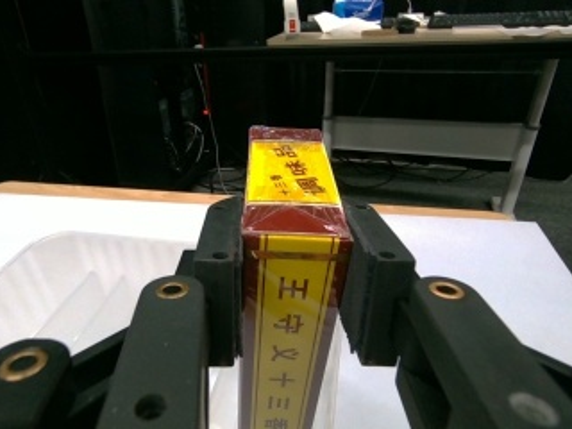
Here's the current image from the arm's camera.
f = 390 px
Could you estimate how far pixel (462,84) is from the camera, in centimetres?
Estimated at 164.9 centimetres.

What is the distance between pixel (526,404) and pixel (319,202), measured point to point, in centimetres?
Just about 5.5 centimetres.

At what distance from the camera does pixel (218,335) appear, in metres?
0.078 metres or so.

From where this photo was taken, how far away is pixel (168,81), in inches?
The depth is 71.3 inches.

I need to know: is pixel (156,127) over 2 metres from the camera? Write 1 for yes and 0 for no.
0

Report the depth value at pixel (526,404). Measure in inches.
Its depth is about 1.9 inches.

